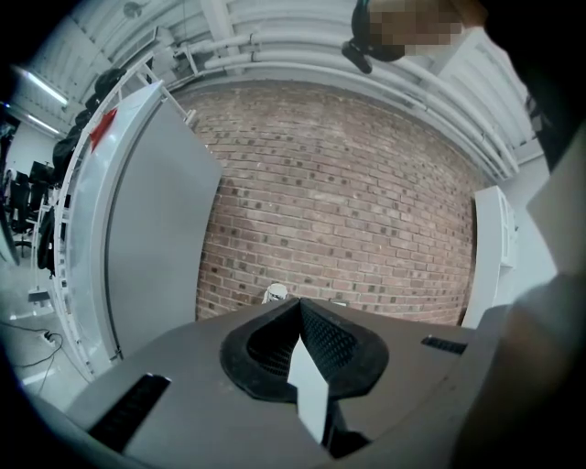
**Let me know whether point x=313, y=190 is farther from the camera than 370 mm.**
yep

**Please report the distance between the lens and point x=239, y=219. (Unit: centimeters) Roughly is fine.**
73 cm

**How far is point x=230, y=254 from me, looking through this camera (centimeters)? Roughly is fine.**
71 cm

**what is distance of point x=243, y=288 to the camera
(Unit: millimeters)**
697 mm

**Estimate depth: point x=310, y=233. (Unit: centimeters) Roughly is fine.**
72 cm

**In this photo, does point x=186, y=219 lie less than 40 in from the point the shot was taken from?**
yep

